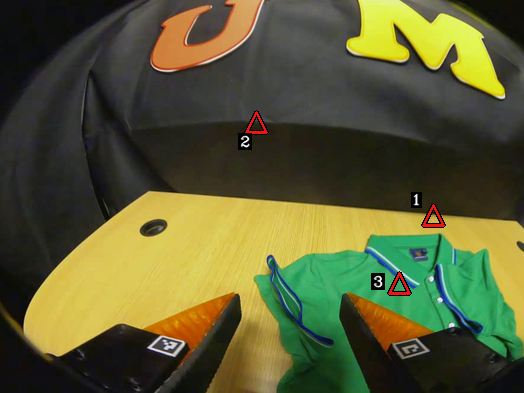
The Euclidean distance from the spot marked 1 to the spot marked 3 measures 23.6 centimetres.
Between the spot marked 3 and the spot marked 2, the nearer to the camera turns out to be the spot marked 3.
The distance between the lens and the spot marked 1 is 28.2 centimetres.
